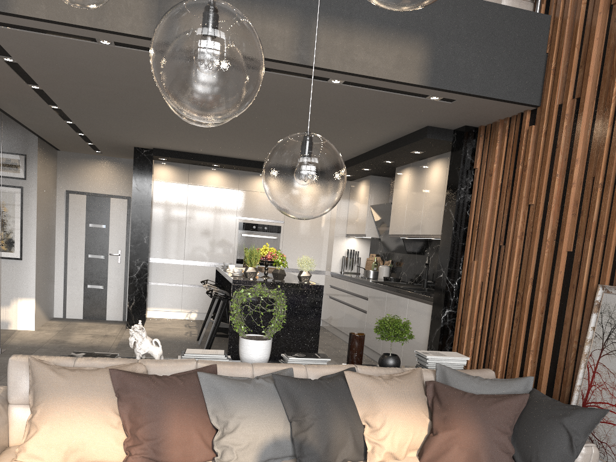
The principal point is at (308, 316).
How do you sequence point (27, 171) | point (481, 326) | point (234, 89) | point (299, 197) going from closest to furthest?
point (234, 89)
point (299, 197)
point (481, 326)
point (27, 171)

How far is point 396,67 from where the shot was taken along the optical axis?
11.3 ft

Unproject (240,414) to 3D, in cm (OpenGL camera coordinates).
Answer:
(-35, -50, -272)

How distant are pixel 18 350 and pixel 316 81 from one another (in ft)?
15.8

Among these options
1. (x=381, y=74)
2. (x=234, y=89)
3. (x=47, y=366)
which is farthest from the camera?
(x=381, y=74)

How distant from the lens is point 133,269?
743 centimetres

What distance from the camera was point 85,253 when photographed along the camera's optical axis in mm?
8531

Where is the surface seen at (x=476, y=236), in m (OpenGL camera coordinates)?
(1.42, 0.68, -4.45)

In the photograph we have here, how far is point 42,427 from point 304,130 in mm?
3792

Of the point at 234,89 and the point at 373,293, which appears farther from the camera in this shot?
the point at 373,293

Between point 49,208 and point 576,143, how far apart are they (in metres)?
7.25

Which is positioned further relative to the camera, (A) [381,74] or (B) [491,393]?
(A) [381,74]

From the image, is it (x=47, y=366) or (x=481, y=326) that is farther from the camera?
(x=481, y=326)

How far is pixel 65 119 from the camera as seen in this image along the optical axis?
18.8 ft

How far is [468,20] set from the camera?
138 inches

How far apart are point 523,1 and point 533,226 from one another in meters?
1.58

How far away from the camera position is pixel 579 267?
10.8 feet

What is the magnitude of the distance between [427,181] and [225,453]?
394 centimetres

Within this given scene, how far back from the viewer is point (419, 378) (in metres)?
3.22

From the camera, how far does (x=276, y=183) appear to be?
141 cm

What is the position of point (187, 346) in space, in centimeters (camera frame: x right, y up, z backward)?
(-140, -35, -612)

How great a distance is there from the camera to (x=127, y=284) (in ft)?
28.8

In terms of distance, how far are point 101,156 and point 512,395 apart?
7589 mm
